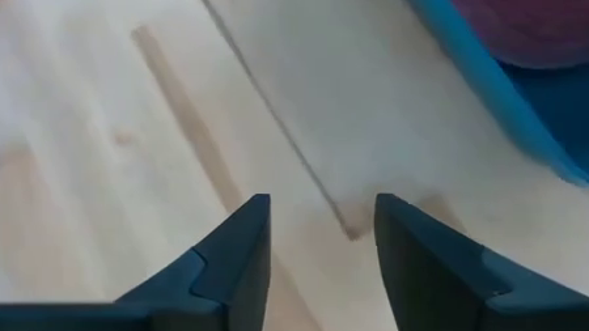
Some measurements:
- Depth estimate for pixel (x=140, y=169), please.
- 22.3 cm
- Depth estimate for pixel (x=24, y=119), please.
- 24.7 cm
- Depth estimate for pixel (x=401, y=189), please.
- 18.6 cm
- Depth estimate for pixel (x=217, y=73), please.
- 21.4 cm
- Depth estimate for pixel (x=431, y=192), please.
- 18.3 cm
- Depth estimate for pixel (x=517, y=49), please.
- 15.4 cm
